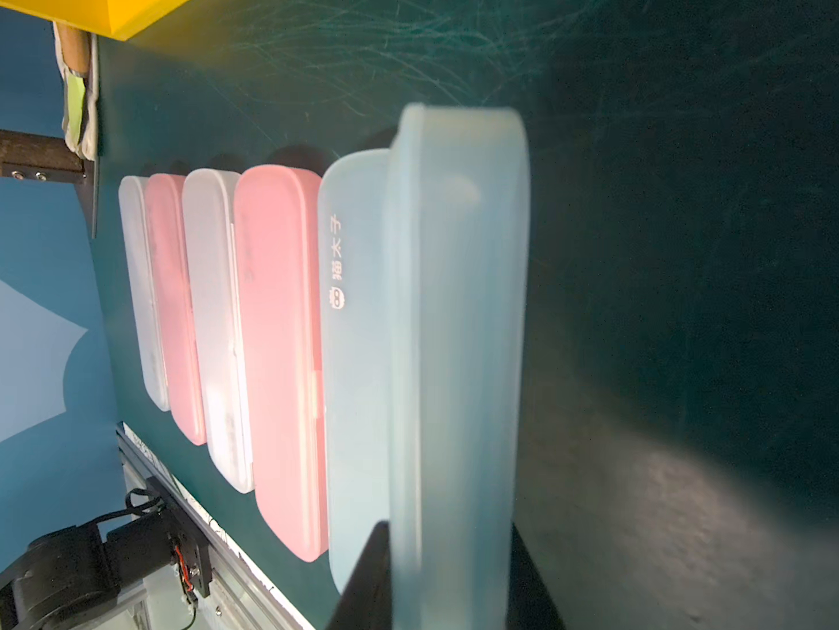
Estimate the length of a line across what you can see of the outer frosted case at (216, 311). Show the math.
Physical span ~ 20.9 cm
Opposite edges: (210, 169), (223, 475)
Span in the image = sqrt((223 - 210)**2 + (475 - 169)**2) = 306 px
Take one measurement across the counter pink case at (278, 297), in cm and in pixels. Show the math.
Physical span ~ 21.2 cm
Opposite edges: (276, 165), (284, 543)
Span in the image = sqrt((284 - 276)**2 + (543 - 165)**2) = 378 px
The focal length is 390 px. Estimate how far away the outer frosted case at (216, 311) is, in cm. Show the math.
Depth = focal length * physical span / span in the image = 390 * 20.9 / 306 = 26.6 cm
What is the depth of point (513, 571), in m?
0.082
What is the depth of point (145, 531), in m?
0.457
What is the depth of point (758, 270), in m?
0.095
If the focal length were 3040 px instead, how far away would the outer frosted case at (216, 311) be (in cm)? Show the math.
Depth = focal length * physical span / span in the image = 3040 * 20.9 / 306 = 207.6 cm
